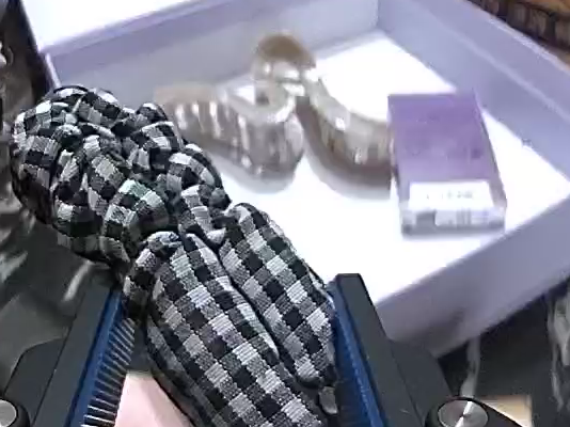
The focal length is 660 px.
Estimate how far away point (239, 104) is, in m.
0.328
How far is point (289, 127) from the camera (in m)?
0.337
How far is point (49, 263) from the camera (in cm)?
30.7
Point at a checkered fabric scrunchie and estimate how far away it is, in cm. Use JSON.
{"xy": [177, 232], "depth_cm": 11.5}
